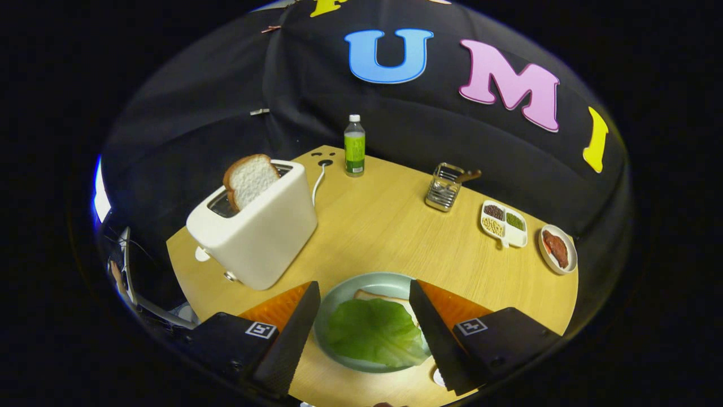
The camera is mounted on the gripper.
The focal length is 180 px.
The grey plate seen at (339,293) from the desk seen at (384,226), distance?
[A] 21 centimetres [B] 10 centimetres
Answer:
A
Which is the more faraway one, the desk seen at (384,226) or the toaster seen at (257,231)?
[A] the toaster [B] the desk
Answer:
B
What is the distance between the camera and the bottle seen at (353,146)?
[A] 50 centimetres [B] 34 centimetres
Answer:
A
What's the range from the camera to the grey plate seen at (339,293)?
[A] 26 centimetres [B] 13 centimetres
Answer:
A
From where this photo was taken, how far away is pixel (362,103)?
[A] 60 centimetres [B] 131 centimetres [C] 287 centimetres [D] 27 centimetres
Answer:
A
Estimate the distance between the camera and pixel (351,215).
[A] 45 centimetres [B] 30 centimetres
Answer:
A
